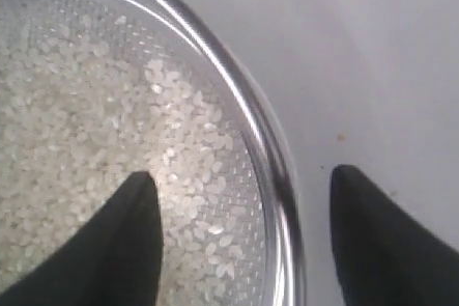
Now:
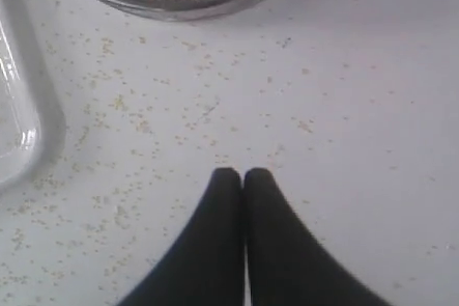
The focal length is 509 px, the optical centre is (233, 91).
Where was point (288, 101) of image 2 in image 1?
out of view
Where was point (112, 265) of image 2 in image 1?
out of view
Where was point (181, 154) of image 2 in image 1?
out of view
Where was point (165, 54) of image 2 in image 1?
out of view
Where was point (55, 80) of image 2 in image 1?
out of view
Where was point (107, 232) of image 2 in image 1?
out of view
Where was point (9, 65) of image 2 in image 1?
out of view
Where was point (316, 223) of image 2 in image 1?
out of view
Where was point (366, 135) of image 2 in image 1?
out of view
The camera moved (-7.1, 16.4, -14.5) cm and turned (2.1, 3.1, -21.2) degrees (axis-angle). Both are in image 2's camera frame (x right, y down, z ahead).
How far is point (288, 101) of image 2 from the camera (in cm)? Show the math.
Same point in image 1: out of view, so can't triangulate
Estimated depth ≈ 30.4 cm
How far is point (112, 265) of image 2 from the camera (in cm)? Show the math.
Same point in image 1: out of view, so can't triangulate
Estimated depth ≈ 29.9 cm
